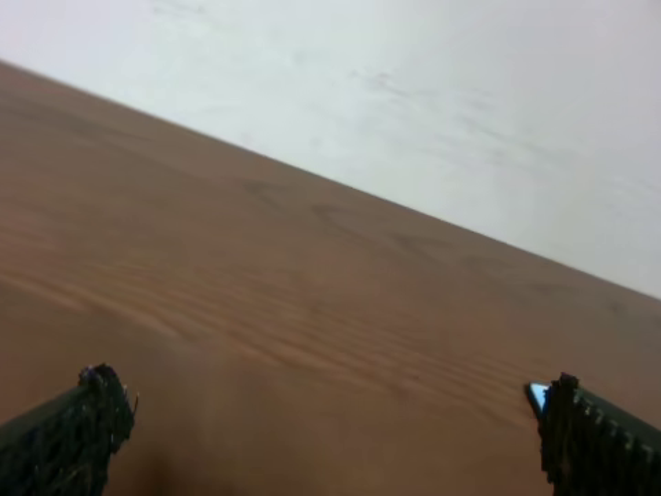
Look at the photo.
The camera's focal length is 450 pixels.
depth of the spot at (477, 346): 0.420 metres.
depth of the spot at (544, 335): 0.482 metres.
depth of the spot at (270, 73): 0.543 metres.
